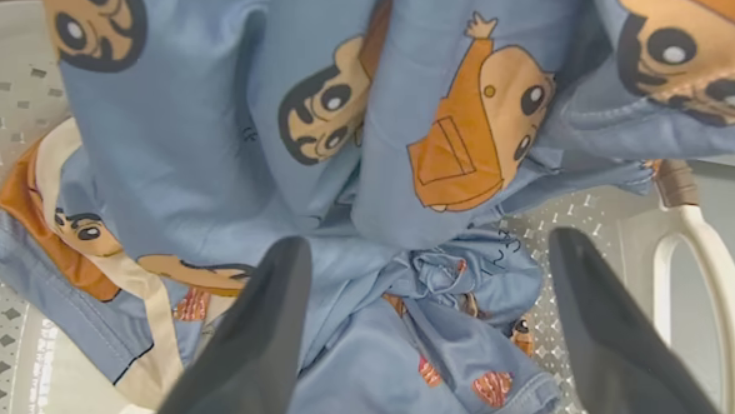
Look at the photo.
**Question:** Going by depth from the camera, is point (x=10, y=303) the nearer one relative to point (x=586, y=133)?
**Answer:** no

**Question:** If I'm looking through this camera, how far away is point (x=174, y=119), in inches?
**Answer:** It's 5.1 inches away.

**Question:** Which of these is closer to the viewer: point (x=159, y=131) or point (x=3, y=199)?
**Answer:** Point (x=159, y=131), it seems.

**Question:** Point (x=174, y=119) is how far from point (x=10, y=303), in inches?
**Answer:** Somewhere around 7.4 inches.

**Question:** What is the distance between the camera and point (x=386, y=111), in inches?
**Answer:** Maybe 4.7 inches.

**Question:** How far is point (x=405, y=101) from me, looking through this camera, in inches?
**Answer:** Close to 4.6 inches.

